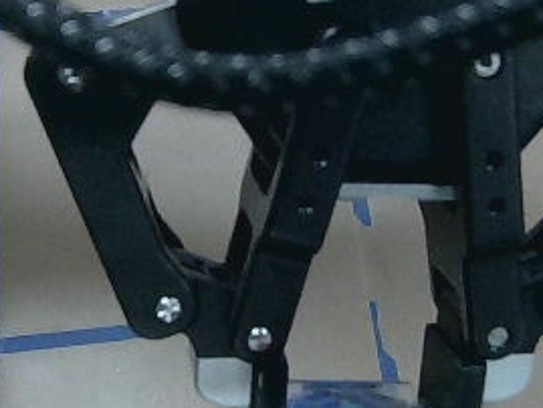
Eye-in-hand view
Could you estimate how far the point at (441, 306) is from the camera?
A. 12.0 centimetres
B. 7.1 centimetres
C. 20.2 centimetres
C
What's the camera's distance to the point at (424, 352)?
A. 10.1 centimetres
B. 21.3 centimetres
B
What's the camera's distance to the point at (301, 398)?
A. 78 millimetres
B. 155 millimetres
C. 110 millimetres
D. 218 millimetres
D
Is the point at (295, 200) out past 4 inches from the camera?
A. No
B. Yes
B
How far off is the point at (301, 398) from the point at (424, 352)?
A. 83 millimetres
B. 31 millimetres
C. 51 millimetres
B
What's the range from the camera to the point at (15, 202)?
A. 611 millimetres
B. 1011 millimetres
A
